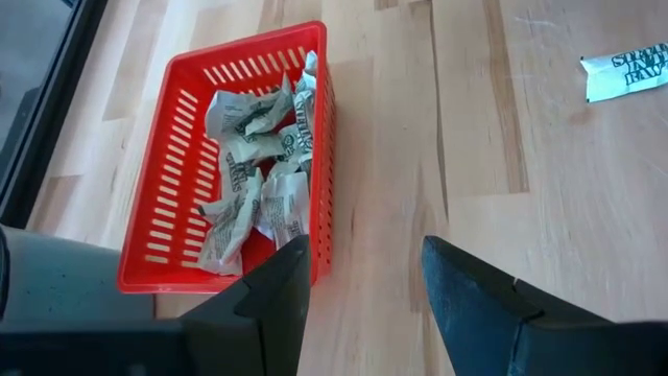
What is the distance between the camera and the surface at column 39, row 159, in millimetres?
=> Roughly 315 millimetres from the viewpoint.
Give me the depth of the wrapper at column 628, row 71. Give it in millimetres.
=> Its depth is about 178 millimetres.
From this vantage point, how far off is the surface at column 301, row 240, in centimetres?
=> That's 10.1 centimetres.
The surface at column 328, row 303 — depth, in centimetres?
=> Depth: 19.6 centimetres.
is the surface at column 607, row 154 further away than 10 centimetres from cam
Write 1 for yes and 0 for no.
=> 1
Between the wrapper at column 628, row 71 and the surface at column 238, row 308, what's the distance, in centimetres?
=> Roughly 22.5 centimetres in a straight line.
